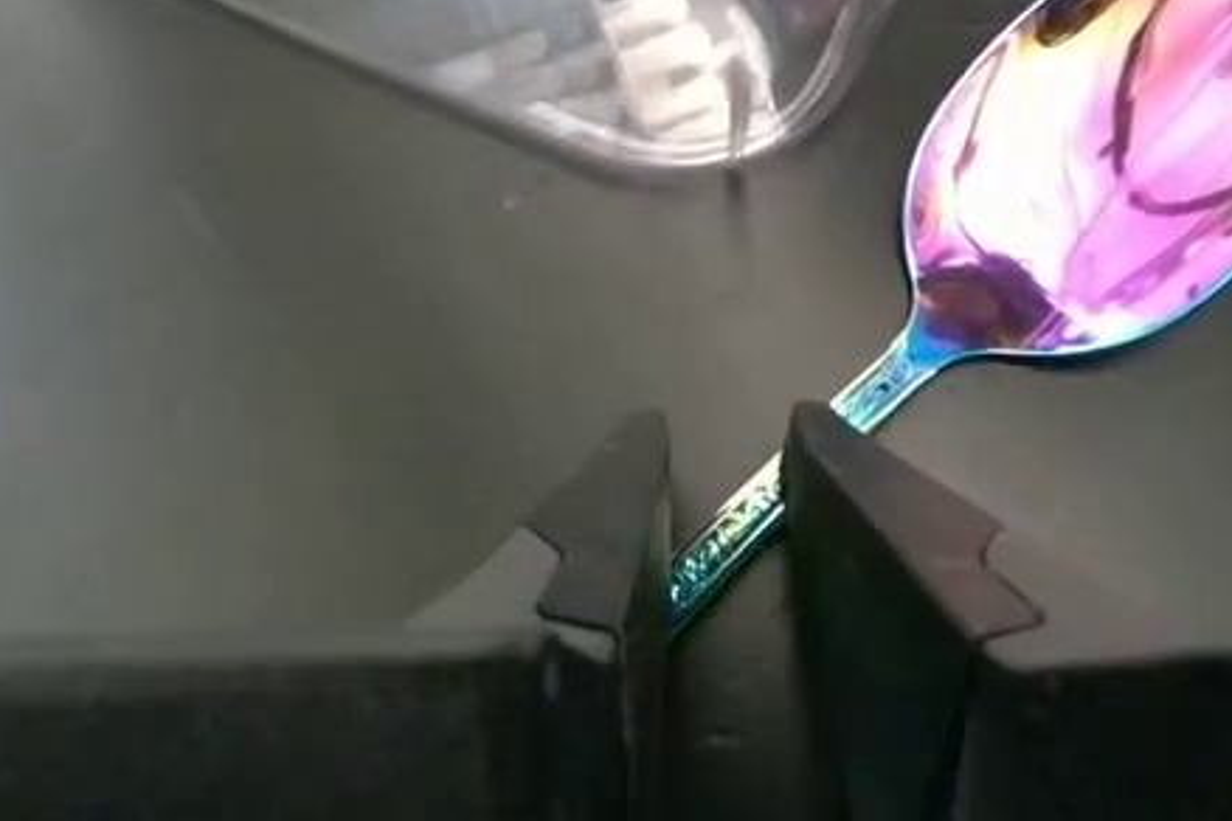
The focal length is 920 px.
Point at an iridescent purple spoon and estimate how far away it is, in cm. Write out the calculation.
Position in the image: (1047, 274)
Edges: (983, 55), (1216, 288)
Span in the image = sqrt((1216 - 983)^2 + (288 - 55)^2) = 330 px
True span ≈ 4.6 cm
Depth = focal length * true span / span in the image = 920 * 4.6 / 330 = 12.8 cm
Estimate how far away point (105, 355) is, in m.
0.135
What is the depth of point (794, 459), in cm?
10.7
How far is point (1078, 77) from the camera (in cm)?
13.2
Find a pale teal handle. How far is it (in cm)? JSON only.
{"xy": [884, 386], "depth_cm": 11.9}
